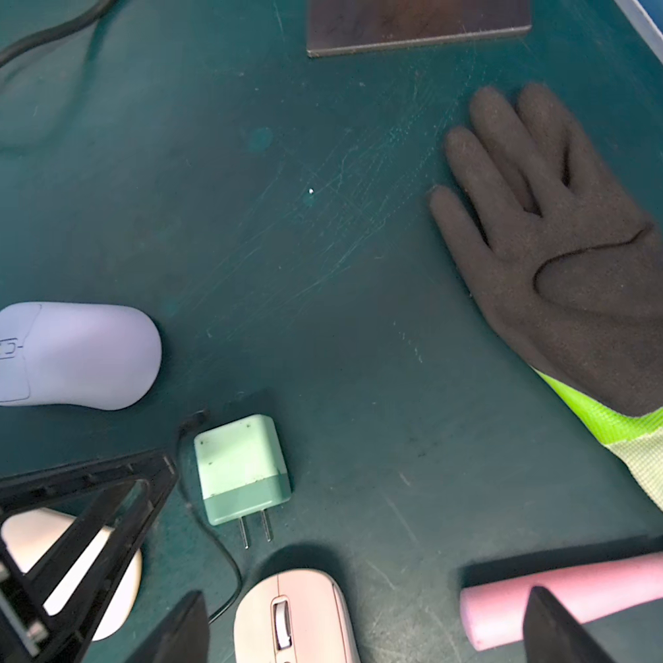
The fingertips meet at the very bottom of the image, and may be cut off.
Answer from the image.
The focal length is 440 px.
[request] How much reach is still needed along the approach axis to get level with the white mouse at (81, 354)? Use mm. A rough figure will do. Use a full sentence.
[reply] The gripper's remaining advance to be level with the white mouse at (81, 354) is 168 mm.
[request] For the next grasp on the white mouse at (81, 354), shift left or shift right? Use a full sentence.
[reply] To grasp the white mouse at (81, 354), the jaws have to slide left.
